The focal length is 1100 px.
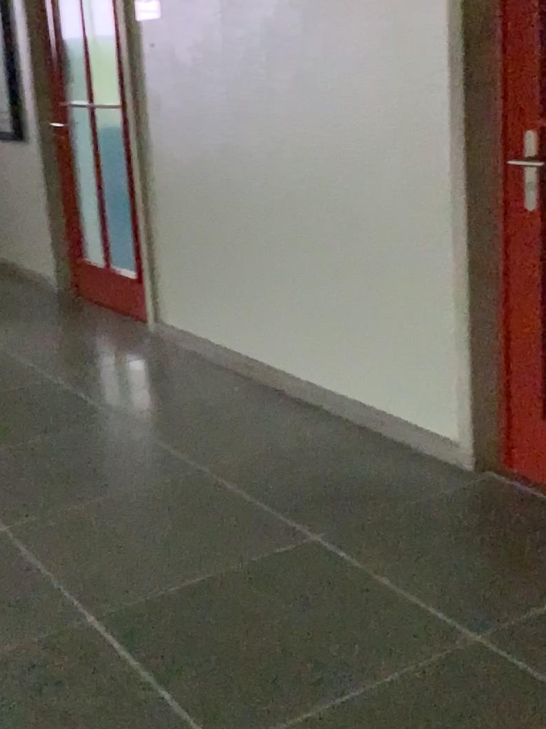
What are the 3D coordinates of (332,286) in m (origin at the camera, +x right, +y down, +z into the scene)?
(0.22, -0.29, 4.07)

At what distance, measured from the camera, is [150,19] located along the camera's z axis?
4880 millimetres

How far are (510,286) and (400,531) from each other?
31.0 inches

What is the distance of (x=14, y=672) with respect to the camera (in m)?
2.61

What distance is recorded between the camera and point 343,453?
3.80 metres

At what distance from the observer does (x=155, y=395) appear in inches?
177

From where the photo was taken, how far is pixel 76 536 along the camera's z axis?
328 centimetres

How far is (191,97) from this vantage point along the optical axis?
4.67 m

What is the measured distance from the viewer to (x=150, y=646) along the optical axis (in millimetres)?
2679

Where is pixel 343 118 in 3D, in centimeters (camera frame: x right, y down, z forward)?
(25, -86, 380)

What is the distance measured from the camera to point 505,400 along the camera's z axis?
3.38 meters

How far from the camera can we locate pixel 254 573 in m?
3.00

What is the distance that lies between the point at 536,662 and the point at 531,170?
1.38 m

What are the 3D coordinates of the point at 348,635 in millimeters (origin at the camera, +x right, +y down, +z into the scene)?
(179, 639, 2663)

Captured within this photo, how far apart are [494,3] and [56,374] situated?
102 inches
